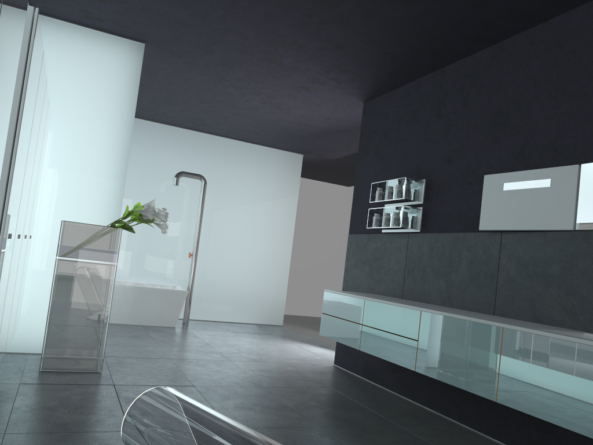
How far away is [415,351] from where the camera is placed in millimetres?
4538

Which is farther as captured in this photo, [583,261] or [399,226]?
[399,226]

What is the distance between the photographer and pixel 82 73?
5.94 m

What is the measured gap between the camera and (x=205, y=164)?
410 inches

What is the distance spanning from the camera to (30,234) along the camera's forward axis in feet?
16.1

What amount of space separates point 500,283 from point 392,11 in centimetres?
271

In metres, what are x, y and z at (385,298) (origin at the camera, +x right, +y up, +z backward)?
(0.97, -0.70, -5.56)

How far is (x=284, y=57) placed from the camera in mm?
6180

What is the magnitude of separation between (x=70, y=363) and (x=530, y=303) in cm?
438

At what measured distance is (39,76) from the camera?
3473 millimetres

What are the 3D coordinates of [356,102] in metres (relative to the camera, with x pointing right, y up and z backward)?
(0.88, 1.91, -7.50)

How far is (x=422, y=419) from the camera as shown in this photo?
494 centimetres

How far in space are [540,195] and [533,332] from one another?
4.71 ft

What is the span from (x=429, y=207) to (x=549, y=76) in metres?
1.82

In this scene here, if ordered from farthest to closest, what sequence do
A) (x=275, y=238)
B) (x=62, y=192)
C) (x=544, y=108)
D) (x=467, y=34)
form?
(x=275, y=238), (x=62, y=192), (x=467, y=34), (x=544, y=108)

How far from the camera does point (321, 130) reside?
9195 mm

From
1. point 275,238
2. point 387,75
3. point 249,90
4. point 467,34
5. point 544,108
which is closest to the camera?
point 544,108

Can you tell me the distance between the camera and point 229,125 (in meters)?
9.65

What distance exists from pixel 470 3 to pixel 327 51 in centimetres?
179

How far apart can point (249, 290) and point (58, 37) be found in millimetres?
6260

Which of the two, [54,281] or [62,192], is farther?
[62,192]

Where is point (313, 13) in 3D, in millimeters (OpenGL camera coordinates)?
(161, 2154, -5015)

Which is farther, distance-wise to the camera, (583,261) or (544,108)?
(544,108)
